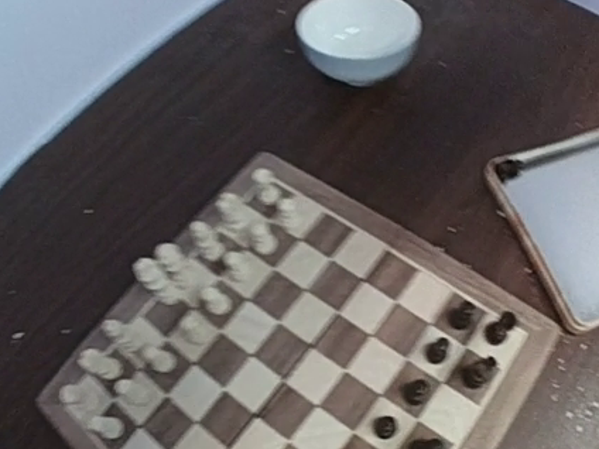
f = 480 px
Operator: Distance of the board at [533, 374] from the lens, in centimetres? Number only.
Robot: 28.9
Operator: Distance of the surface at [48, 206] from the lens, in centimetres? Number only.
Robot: 45.1
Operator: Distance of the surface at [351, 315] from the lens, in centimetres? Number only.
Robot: 32.9
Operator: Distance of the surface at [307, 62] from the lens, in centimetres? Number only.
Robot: 50.8
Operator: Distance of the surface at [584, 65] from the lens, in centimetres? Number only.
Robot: 46.9
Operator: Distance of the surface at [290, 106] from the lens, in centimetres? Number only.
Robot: 47.5
